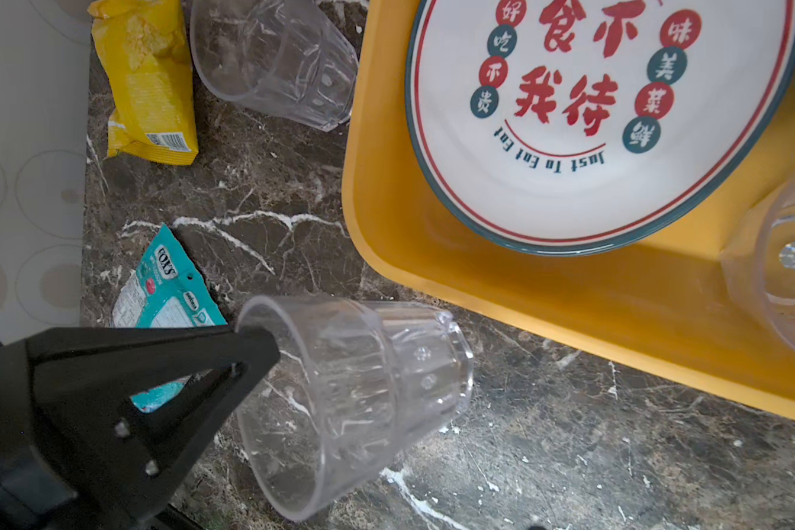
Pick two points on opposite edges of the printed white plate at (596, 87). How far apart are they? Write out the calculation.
Real size ≈ 18.8 cm
Edges: (408, 113), (771, 113)
Size in pixels = 771 − 408 = 363 px
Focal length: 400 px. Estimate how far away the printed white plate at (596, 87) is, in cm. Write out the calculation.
Distance = focal length × real size ÷ size in pixels = 400 × 18.8 ÷ 363 = 20.7 cm
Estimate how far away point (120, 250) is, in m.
0.454
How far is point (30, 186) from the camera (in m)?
0.477
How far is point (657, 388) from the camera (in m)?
0.253
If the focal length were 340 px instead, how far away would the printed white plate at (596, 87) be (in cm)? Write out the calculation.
Distance = focal length × real size ÷ size in pixels = 340 × 18.8 ÷ 363 = 17.6 cm
